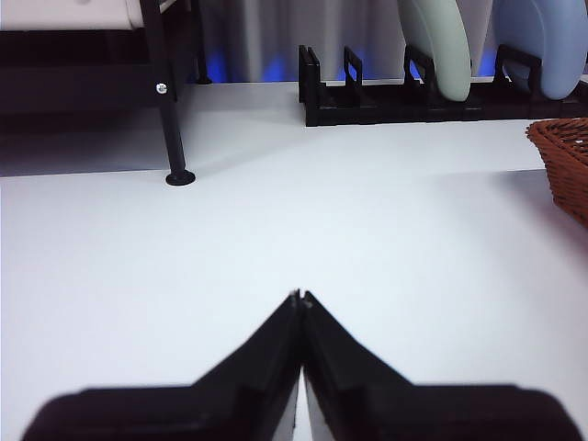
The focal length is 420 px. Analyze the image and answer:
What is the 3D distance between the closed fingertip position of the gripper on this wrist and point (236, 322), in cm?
14.8

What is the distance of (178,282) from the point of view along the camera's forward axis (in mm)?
291

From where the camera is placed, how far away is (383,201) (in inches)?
15.23

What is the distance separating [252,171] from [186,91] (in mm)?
316

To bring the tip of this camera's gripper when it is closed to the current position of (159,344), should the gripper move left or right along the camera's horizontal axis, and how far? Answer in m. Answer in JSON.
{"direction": "left", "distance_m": 0.084}

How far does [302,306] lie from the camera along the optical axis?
0.116 metres

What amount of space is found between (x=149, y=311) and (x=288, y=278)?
94 millimetres

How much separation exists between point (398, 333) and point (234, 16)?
1.964ft

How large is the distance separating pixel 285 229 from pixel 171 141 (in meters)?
0.137

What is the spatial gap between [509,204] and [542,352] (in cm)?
17.4

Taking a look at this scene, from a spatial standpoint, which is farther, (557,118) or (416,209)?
(557,118)

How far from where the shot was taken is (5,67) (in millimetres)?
328

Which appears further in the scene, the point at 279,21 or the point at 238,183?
the point at 279,21

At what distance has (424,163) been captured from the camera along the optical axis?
45.4 centimetres

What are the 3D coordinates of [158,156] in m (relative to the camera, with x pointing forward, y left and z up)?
(0.461, 0.157, 0.071)

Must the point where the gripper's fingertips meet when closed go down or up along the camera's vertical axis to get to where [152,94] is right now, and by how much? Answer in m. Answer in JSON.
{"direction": "up", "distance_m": 0.137}

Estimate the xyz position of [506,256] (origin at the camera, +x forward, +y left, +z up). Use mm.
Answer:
(318, -156, -27)

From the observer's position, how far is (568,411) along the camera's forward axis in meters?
0.213

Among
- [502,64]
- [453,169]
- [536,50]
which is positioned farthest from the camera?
[502,64]

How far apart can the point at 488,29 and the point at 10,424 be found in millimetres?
808

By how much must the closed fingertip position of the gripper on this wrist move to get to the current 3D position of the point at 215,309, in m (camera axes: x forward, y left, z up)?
(0.147, 0.056, -0.027)

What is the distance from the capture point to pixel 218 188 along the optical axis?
404mm

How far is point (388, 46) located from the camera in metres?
0.719

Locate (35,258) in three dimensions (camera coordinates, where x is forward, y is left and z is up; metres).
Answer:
(0.311, 0.197, -0.028)

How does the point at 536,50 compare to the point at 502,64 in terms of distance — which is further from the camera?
the point at 502,64

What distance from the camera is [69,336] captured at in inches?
9.87

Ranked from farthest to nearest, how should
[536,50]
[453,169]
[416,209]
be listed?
[536,50] > [453,169] > [416,209]
